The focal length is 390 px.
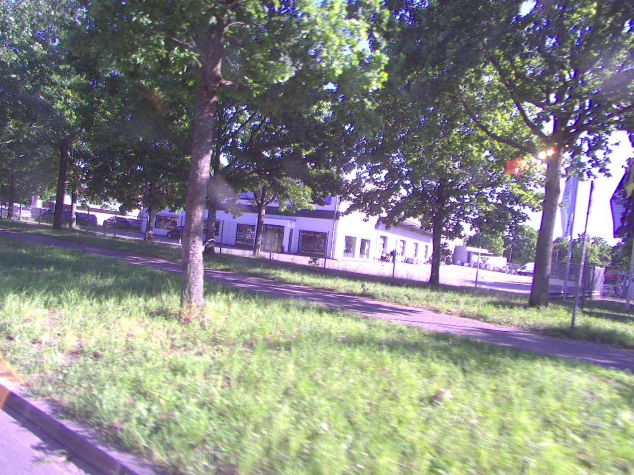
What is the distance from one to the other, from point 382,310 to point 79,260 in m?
8.50

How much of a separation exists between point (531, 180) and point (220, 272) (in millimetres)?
11580

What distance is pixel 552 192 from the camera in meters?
10.2

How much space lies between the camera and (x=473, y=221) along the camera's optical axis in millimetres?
15881

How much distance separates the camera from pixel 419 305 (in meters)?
9.55

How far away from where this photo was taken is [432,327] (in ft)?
23.9

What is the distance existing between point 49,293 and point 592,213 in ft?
32.7

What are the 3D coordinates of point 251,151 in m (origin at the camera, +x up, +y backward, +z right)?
(3.10, -14.80, -2.47)

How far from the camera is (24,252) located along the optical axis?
1146 cm

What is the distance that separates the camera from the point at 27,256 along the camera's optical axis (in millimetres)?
10485

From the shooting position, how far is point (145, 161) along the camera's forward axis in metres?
18.2

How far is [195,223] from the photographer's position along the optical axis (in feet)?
18.2

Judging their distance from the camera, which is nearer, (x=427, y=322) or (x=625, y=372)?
(x=625, y=372)

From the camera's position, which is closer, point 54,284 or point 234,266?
point 54,284

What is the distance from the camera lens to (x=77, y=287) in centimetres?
731

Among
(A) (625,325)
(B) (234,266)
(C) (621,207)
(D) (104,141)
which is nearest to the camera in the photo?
(A) (625,325)

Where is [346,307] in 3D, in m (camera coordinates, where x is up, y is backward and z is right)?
(-1.45, -8.36, 0.62)

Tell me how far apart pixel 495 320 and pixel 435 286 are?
256 inches

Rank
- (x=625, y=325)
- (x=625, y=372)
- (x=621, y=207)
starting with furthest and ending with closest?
1. (x=621, y=207)
2. (x=625, y=325)
3. (x=625, y=372)

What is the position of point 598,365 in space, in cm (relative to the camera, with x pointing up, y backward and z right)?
(-178, -559, 404)

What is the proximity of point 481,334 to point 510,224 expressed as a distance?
31.3 ft

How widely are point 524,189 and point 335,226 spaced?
20829 millimetres

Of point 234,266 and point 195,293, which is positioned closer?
point 195,293
